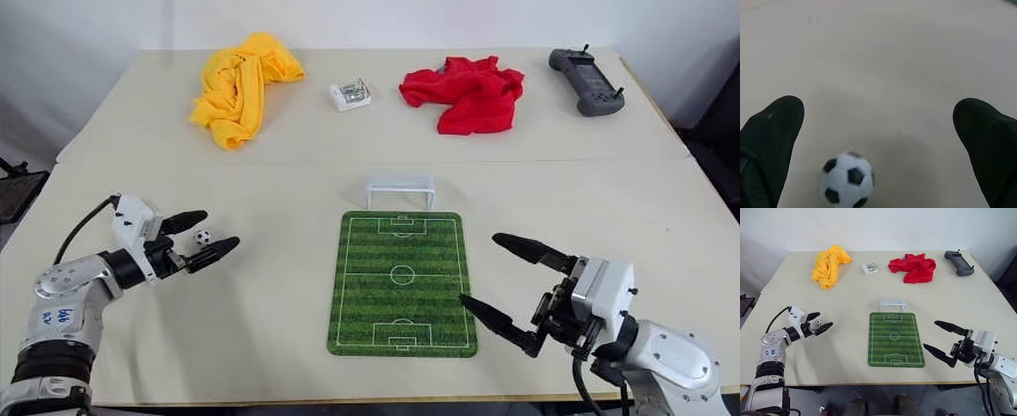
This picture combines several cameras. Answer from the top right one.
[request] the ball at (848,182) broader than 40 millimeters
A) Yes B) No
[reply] B
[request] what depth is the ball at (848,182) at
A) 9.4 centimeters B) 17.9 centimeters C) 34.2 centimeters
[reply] A
